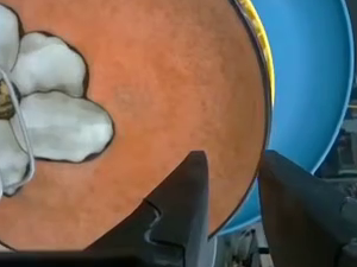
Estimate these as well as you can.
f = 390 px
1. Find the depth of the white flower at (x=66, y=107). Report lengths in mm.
Approximately 228 mm
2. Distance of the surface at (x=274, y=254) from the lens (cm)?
Approximately 8.9 cm
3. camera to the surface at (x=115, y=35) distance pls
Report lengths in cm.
Approximately 20.6 cm
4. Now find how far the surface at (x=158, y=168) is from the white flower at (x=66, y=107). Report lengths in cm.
Approximately 6.4 cm
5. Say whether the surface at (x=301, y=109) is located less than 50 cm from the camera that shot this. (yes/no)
Yes
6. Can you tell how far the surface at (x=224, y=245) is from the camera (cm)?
Approximately 340.3 cm
